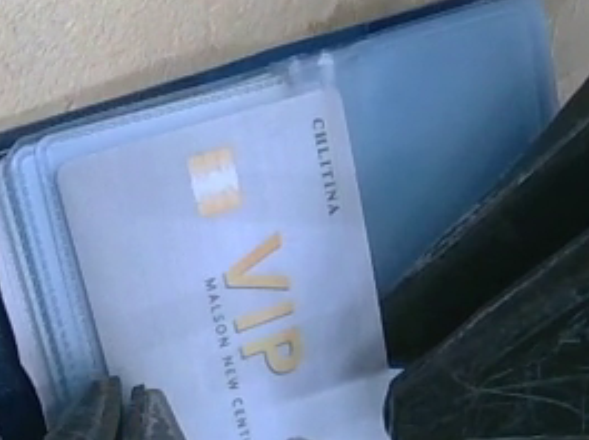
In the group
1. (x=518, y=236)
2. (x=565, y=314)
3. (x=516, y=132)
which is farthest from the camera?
(x=516, y=132)

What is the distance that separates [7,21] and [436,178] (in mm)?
97

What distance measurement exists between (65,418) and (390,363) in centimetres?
7.7

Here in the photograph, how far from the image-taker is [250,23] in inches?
6.81

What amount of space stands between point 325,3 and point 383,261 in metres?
0.055

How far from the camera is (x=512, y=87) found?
205mm

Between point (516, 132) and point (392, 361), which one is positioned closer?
point (392, 361)

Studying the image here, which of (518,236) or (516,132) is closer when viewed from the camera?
(518,236)

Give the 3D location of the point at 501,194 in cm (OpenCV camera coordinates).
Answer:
(3.7, -0.5, 16.6)

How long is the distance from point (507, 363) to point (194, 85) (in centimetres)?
7.4

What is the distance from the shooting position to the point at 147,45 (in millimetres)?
158

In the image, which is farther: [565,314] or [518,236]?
[518,236]

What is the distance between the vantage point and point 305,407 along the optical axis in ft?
0.544

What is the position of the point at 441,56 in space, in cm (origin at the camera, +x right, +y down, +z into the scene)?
(3.0, -3.4, 19.1)

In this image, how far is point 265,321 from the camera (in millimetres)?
159

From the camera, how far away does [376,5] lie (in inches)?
7.71

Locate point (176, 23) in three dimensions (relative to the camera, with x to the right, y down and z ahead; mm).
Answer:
(-22, -37, 162)

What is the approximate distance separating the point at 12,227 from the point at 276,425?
0.063 meters

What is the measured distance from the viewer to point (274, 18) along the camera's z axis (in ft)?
0.581

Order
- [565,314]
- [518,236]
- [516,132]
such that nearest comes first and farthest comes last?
1. [565,314]
2. [518,236]
3. [516,132]

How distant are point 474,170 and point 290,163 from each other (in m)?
0.057

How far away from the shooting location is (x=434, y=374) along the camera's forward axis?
5.73 inches

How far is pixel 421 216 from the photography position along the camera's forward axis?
19.1 cm
